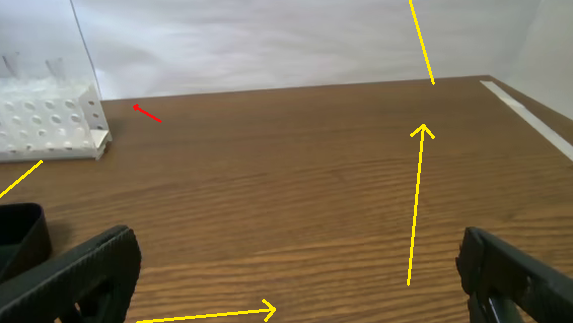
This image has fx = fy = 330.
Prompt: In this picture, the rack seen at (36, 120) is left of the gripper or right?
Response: left

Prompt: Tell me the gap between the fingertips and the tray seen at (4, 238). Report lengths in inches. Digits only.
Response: 13.8

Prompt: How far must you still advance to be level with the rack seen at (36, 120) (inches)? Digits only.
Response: 10.2

